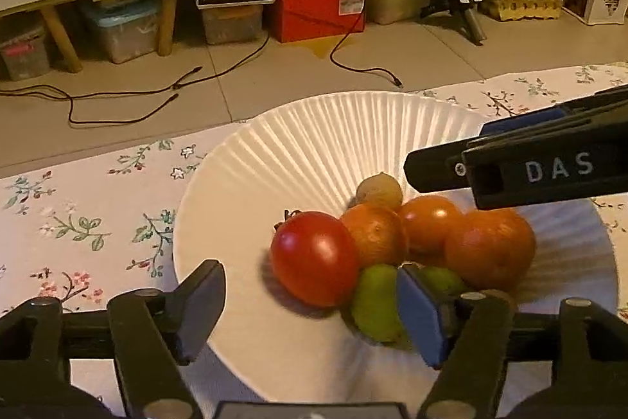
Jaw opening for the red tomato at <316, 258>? Best guess: 3.9 cm.
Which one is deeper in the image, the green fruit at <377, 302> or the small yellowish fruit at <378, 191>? Farther: the small yellowish fruit
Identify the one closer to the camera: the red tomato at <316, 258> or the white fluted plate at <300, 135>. The red tomato, it seems.
